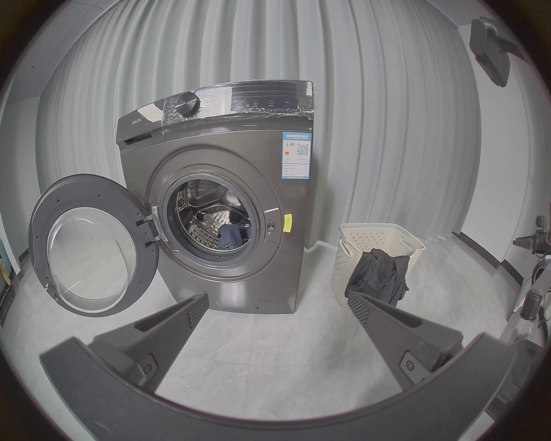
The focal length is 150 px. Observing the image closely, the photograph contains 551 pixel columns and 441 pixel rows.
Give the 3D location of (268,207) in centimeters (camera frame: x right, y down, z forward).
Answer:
(-1.8, -3.3, 39.7)

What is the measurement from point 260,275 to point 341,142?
876 mm

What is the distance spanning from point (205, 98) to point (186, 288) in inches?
26.94

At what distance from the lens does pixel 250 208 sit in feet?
1.286

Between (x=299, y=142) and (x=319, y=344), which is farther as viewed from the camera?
(x=319, y=344)

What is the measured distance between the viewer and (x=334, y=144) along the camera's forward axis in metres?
0.846

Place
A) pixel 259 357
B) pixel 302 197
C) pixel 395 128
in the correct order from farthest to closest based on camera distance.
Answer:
pixel 395 128 > pixel 259 357 > pixel 302 197

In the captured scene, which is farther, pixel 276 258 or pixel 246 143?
pixel 276 258

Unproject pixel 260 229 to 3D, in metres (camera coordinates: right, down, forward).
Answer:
(-0.043, 0.028, 0.426)

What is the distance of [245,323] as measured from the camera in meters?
0.575

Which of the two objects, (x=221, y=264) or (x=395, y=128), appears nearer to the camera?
(x=221, y=264)

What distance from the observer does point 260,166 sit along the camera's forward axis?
1.128 feet

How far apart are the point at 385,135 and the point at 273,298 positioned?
113.4 centimetres

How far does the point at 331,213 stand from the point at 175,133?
99.0cm

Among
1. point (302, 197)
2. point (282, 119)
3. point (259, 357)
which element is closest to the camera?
point (282, 119)

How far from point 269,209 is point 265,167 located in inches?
4.41

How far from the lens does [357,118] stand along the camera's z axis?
699 millimetres

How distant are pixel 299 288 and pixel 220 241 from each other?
0.488 meters

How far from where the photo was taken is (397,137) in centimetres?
74.5

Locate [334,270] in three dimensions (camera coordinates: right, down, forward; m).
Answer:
(0.321, 0.272, 0.748)

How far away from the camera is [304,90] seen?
0.263 metres

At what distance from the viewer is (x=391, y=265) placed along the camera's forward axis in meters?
0.452

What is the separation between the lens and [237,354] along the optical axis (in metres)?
0.445
